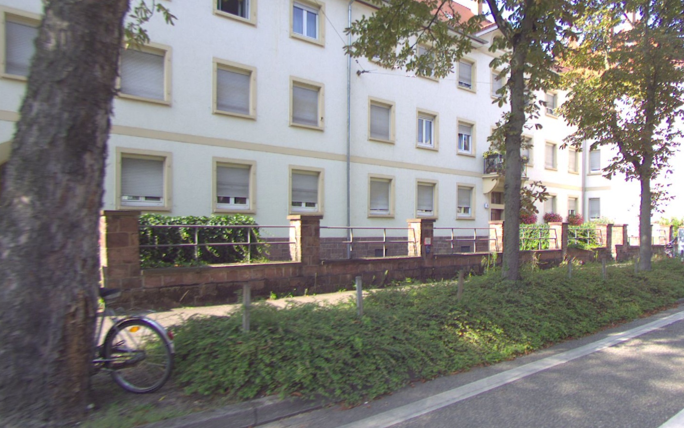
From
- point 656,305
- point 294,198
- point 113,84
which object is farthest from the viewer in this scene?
point 294,198

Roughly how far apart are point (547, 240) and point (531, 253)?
3539 mm

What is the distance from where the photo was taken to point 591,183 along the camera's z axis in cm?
2990

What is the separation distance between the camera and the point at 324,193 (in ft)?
58.1

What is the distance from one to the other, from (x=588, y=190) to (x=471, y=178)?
39.6 feet

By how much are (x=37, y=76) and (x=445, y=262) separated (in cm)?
1057

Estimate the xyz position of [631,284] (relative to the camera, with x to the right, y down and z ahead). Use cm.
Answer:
(568, 133, 904)

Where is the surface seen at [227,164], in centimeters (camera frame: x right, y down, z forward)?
(-367, -152, 1567)

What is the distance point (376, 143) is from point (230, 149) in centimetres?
626

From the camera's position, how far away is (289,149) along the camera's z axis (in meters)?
16.9

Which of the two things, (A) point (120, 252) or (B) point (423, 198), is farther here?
(B) point (423, 198)

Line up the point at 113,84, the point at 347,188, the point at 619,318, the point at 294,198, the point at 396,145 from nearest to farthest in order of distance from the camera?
1. the point at 113,84
2. the point at 619,318
3. the point at 294,198
4. the point at 347,188
5. the point at 396,145

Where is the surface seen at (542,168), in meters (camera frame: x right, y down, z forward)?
(11.47, -2.50, 26.82)

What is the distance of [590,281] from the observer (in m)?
8.49

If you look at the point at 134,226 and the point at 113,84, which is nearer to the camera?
the point at 113,84

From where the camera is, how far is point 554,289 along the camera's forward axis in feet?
24.0

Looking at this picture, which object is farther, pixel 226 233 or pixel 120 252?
pixel 226 233

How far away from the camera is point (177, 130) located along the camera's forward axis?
14587 millimetres

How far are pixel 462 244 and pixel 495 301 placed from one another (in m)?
16.2

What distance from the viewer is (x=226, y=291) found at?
896 centimetres

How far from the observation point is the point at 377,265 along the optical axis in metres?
11.3

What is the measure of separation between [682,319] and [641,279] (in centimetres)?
204

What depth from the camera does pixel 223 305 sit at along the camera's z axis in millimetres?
8521
